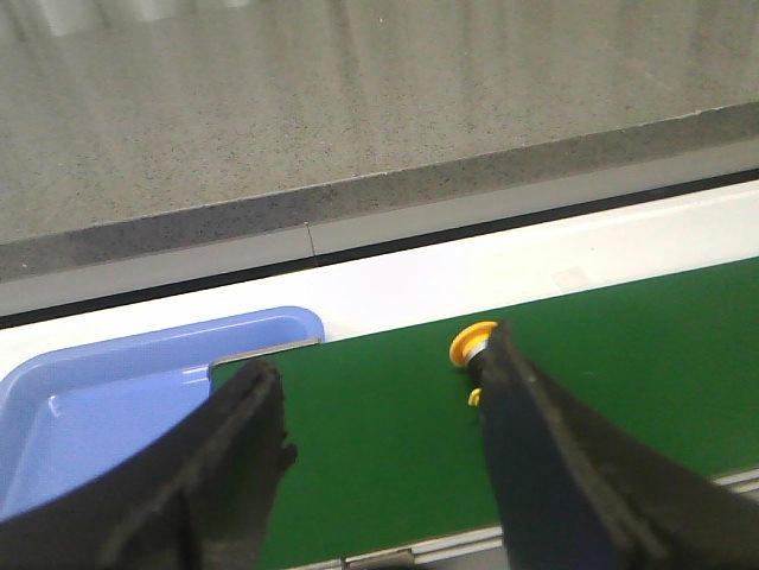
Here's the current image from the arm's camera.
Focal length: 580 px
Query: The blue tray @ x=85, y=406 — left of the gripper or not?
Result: Yes.
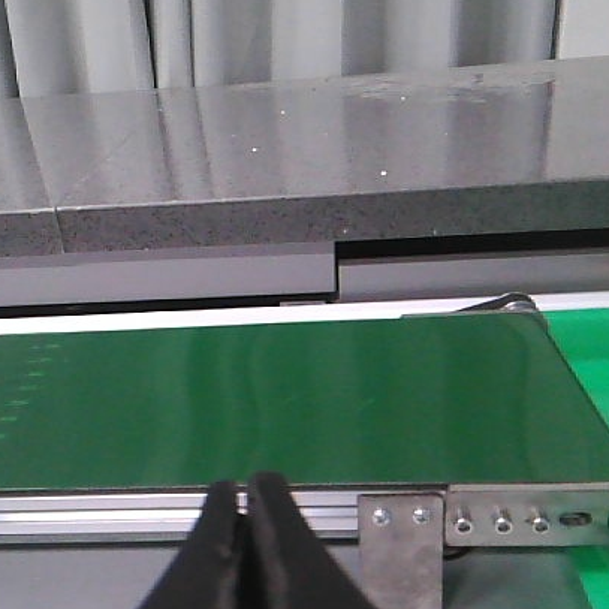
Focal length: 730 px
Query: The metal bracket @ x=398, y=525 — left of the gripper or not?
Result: No.
